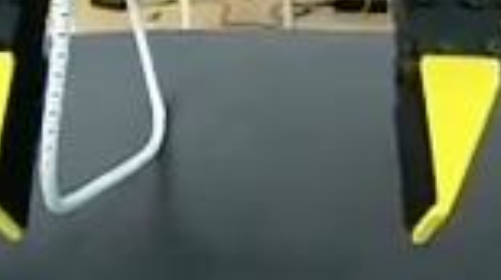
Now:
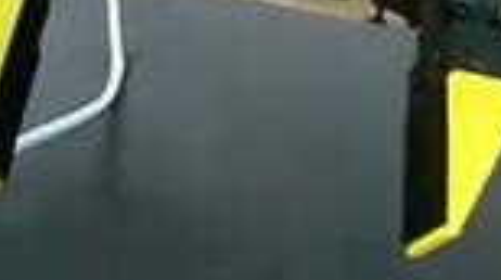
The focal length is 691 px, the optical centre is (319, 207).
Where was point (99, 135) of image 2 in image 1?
[151, 182]
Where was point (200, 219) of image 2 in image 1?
[252, 247]
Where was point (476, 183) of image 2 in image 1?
[462, 161]
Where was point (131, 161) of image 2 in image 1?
[182, 202]
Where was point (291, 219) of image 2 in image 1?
[342, 234]
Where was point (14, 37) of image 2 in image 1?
[10, 99]
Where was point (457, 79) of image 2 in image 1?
[429, 64]
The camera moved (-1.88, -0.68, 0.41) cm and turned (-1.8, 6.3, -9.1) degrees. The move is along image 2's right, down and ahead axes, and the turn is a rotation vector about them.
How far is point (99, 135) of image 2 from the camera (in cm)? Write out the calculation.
Match in image 1: (151, 182)
Lens distortion: too large to triangulate
Depth ≈ 48.7 cm
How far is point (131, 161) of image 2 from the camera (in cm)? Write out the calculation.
Match in image 1: (182, 202)
Lens distortion: small
Without the rotation = (182, 202) rotated by (1.8, -6.3, 9.1) degrees = (105, 151)
Parallax in x = 105 − 131 = -26 px
Pixels from centre = 105 − 319 = -214 px
Depth = (focal length × move right − pixels from centre × move ahead) / parallax = (691 × (-1.88) − (-214) × 0.41) / (-26) = (-1299.08 − (-87.74)) / (-26) = -1211.34 / (-26) = 46.6 cm
